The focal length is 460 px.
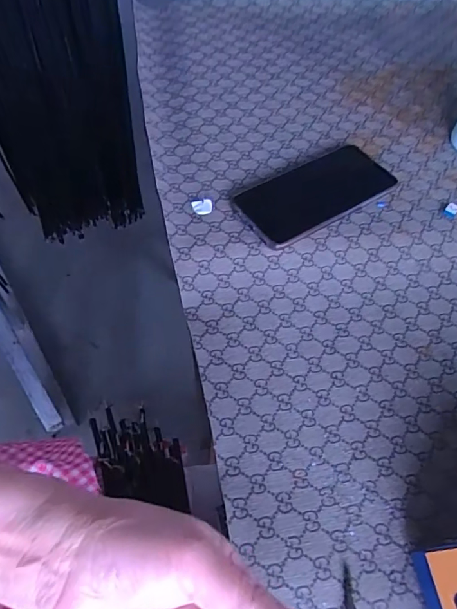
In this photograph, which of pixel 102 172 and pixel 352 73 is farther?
pixel 102 172

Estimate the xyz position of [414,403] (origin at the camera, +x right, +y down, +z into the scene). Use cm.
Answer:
(14.4, 7.7, 35.7)

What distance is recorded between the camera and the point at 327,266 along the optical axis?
40.7 centimetres

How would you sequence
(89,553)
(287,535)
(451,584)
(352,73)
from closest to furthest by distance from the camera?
(89,553)
(451,584)
(287,535)
(352,73)

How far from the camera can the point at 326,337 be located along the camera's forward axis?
38.2 centimetres

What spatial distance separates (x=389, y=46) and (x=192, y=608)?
0.629m

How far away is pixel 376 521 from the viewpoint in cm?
31.3

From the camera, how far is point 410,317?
39.3cm

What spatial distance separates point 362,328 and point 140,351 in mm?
776

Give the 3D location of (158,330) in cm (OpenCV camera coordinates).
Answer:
(-16.8, 6.3, 110.6)

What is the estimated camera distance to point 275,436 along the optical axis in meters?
0.340

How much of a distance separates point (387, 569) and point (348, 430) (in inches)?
3.59

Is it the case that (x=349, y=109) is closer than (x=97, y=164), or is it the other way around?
(x=349, y=109)

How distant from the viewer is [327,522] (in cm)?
31.1

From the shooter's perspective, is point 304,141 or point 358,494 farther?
point 304,141

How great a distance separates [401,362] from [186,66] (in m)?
0.412

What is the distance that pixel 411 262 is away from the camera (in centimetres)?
41.4

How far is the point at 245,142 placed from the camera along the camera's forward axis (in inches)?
18.78

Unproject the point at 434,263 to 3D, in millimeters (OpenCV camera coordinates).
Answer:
(187, -37, 416)

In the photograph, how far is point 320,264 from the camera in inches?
16.02

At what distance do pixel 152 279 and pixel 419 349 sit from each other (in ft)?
2.910

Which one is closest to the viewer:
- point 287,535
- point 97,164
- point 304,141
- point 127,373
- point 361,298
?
point 287,535

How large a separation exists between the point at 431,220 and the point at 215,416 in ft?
0.904
